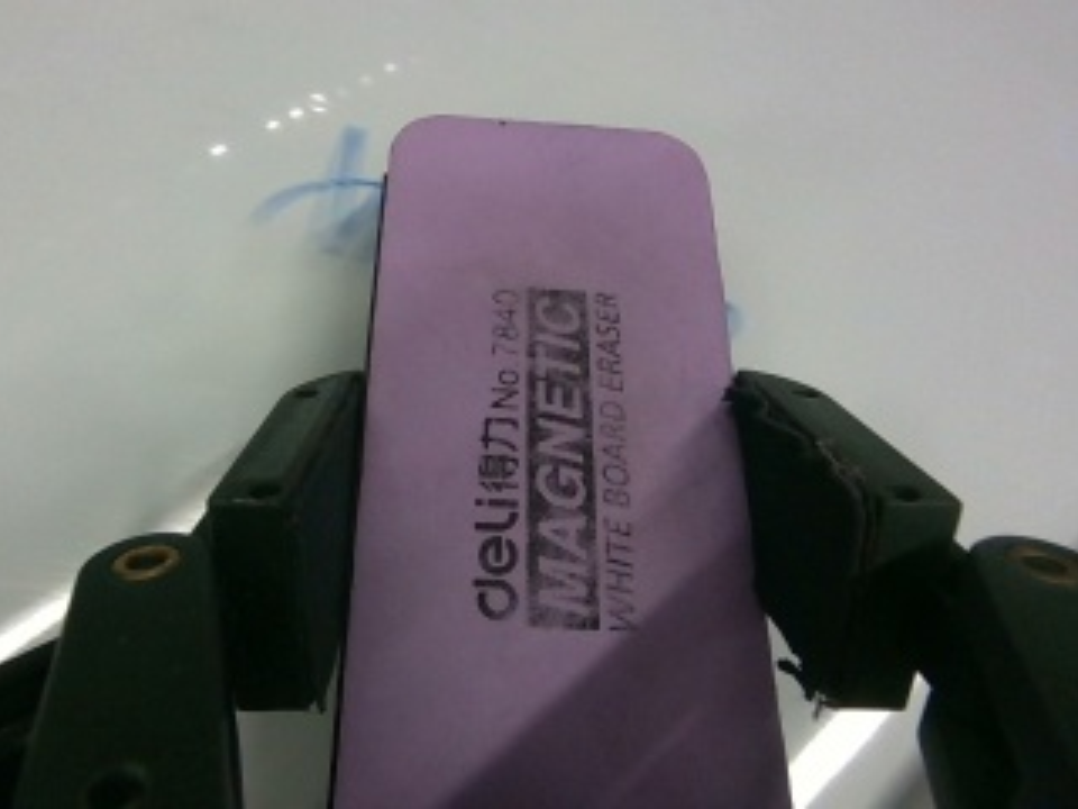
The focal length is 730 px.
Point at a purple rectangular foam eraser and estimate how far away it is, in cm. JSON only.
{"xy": [560, 682], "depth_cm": 7.6}
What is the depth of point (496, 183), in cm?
10.0
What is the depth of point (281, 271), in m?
0.135
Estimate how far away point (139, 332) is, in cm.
12.8
